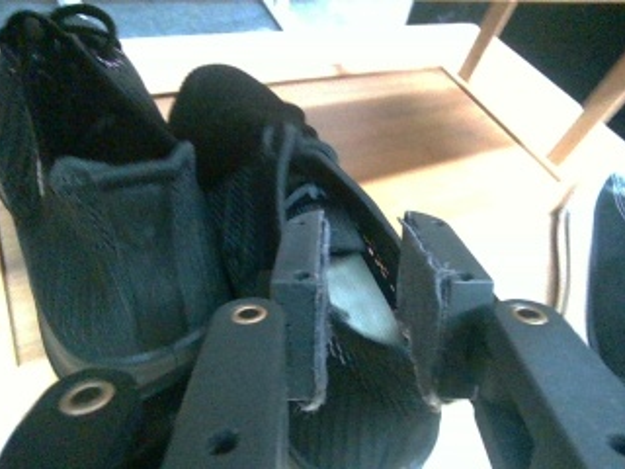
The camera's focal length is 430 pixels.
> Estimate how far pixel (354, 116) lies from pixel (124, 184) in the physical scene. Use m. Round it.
Around 0.29m.
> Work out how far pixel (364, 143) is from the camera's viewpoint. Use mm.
360mm, roughly.
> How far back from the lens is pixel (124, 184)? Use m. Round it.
Around 0.12m.
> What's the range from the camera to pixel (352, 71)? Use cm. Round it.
The camera is 42cm from pixel (352, 71).
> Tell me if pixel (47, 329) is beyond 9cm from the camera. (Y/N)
Y
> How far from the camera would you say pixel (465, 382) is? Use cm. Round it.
It's 8cm away.
